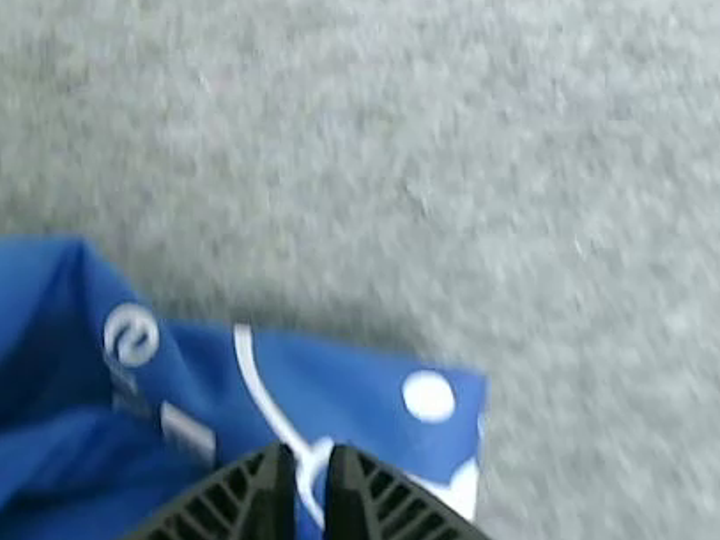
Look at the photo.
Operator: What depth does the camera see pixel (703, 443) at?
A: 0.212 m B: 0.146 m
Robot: A
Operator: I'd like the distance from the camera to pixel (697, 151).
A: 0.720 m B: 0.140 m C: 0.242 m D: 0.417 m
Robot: C
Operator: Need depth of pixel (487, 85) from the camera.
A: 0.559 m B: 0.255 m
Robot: B
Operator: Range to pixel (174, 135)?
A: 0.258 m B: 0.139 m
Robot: A
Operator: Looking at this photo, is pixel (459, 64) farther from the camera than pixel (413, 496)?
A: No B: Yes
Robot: B
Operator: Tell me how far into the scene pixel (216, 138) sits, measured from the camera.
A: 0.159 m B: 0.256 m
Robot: B
